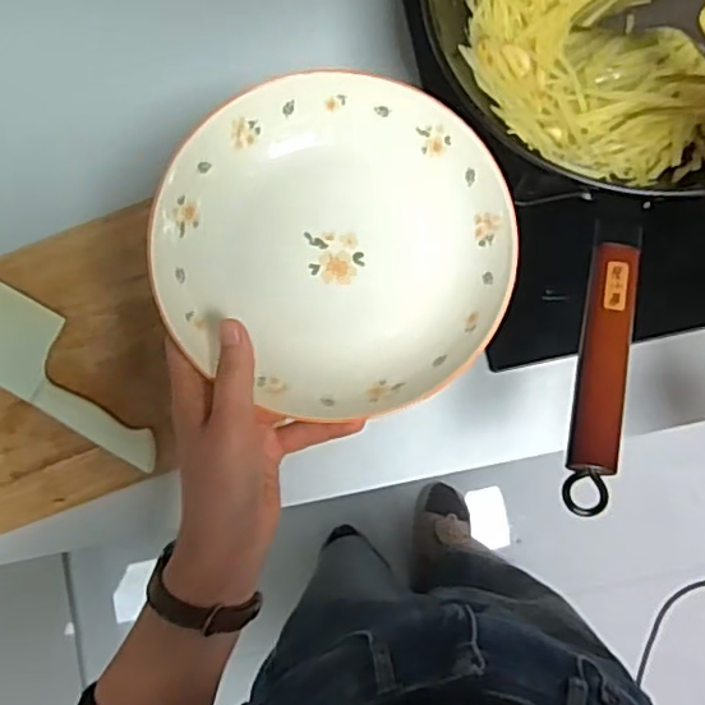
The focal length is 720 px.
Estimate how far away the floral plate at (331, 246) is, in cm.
42.8
